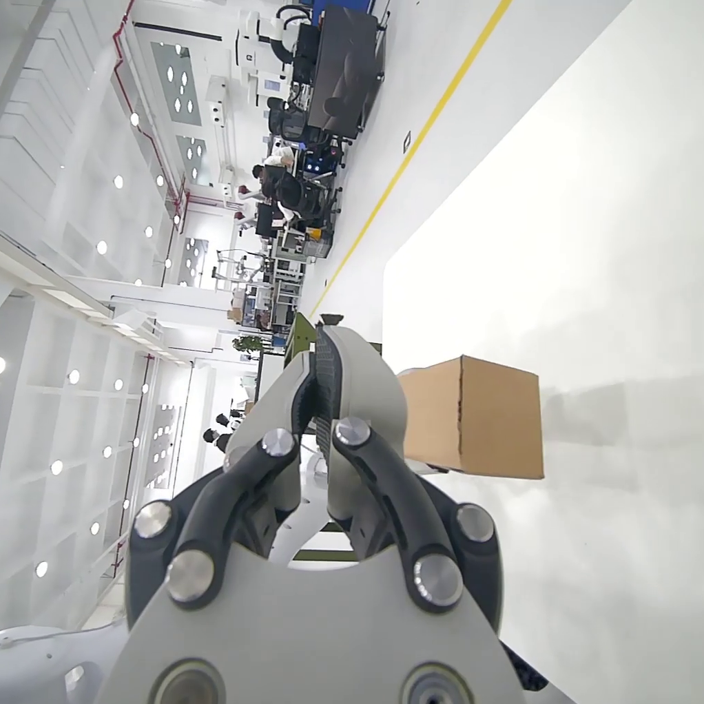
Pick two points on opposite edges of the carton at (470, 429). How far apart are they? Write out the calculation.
Real span ≈ 8.2 cm
Endpoints: (467, 356), (473, 475)
Span in pixels = √((473 - 467)² + (475 - 356)²) = 119 px
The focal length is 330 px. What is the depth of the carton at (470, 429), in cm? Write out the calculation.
Depth = focal length × real span / span in pixels = 330 × 8.2 / 119 = 22.7 cm
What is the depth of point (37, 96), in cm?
334.6
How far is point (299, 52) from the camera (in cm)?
245.9
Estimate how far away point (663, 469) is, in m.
0.214
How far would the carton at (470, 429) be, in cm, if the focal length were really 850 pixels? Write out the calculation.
Depth = focal length × real span / span in pixels = 850 × 8.2 / 119 = 58.6 cm
